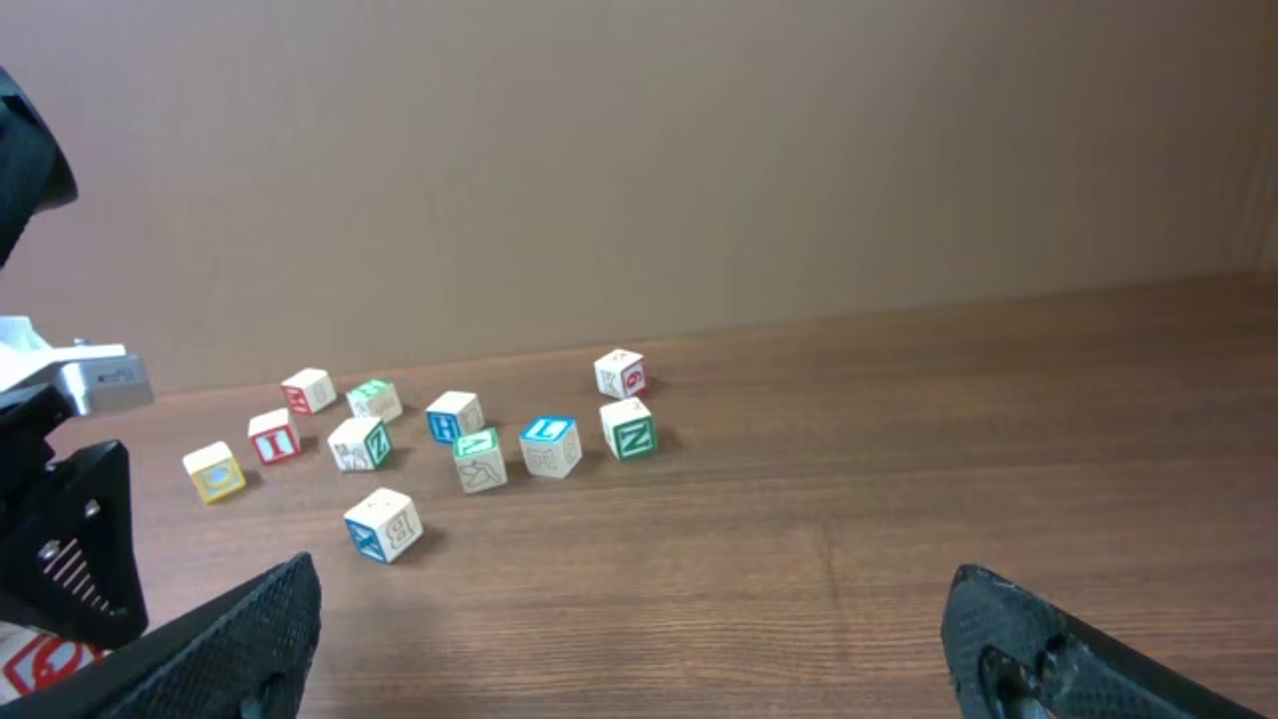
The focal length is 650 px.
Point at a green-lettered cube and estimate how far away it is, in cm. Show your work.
Location: (628, 418)
Edge pixels: (622, 402), (636, 457)
Size in the image = √((636 - 622)² + (457 - 402)²) = 57 px
Real size ≈ 3.9 cm
Depth = focal length × real size / size in the image = 650 × 3.9 / 57 = 44.5 cm
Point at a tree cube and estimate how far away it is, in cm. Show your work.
Location: (384, 522)
Edge pixels: (355, 546), (411, 505)
Size in the image = √((411 - 355)² + (546 - 505)²) = 69 px
Real size ≈ 4.3 cm
Depth = focal length × real size / size in the image = 650 × 4.3 / 69 = 40.5 cm
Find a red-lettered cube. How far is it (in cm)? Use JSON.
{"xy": [272, 430], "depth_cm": 51.7}
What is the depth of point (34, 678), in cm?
24.6
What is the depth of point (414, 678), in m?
0.313
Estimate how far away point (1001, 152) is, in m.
0.542
